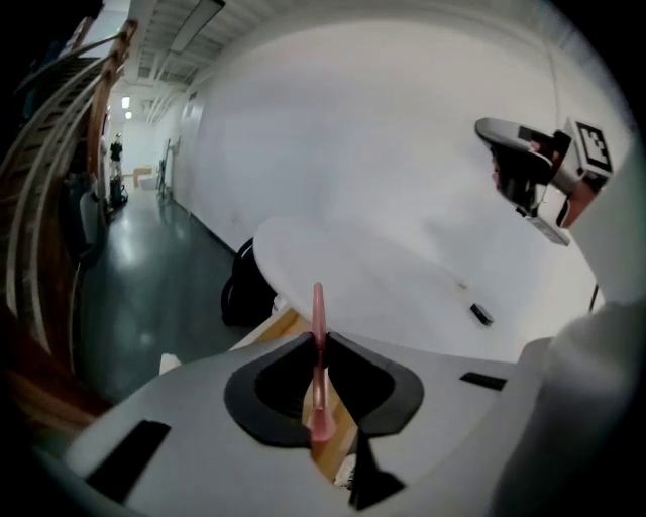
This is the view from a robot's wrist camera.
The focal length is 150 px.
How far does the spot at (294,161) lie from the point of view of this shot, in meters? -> 0.787 meters
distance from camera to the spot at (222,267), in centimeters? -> 127.1 centimeters
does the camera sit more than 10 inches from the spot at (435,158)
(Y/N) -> Y
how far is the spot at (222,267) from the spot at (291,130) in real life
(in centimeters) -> 124.0 centimeters
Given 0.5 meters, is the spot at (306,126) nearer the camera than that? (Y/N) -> N
